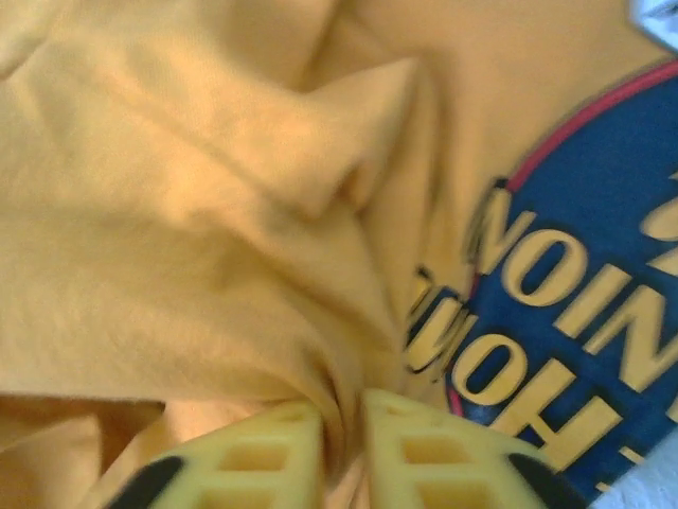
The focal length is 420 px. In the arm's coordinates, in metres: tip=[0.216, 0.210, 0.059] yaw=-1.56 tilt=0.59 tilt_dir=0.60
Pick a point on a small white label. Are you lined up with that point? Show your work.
Small white label: at (662, 25)
Going straight down, the gripper lands at: (345, 411)
Gap right in the image ≈ 0.074 m
Gap up in the image ≈ 0.091 m
Image right, in the arm's axes = (cos(yaw), sin(yaw)) = (cos(-1.56), sin(-1.56)) = (0.011, -1.000)
Image up, in the arm's axes = (-sin(yaw), cos(yaw)) = (1.000, 0.011)
Move = gap right × image right + gap up × image up = 0.074 × (0.011, -1.000) + 0.091 × (1.000, 0.011) = (0.092, -0.073) m
Target = tip + move = (0.216, 0.210) + (0.092, -0.073) = (0.308, 0.137) m
Length of the move = √(0.092² + (-0.073)²) = 0.117 m
Lined up (within 0.02 m)? 0.117 ≥ 0.02, so no
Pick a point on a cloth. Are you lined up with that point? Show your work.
Cloth: at (246, 182)
Going straight down, the gripper lands at: (345, 411)
Gap right in the image ≈ -0.026 m
Gap up in the image ≈ 0.054 m
Image right, in the arm's axes = (cos(yaw), sin(yaw)) = (cos(-1.56), sin(-1.56)) = (0.011, -1.000)
Image up, in the arm's axes = (-sin(yaw), cos(yaw)) = (1.000, 0.011)
Move = gap right × image right + gap up × image up = -0.026 × (0.011, -1.000) + 0.054 × (1.000, 0.011) = (0.054, 0.027) m
Target = tip + move = (0.216, 0.210) + (0.054, 0.027) = (0.270, 0.237) m
Length of the move = √(0.054² + 0.027²) = 0.060 m
Lined up (within 0.02 m)? 0.060 ≥ 0.02, so no
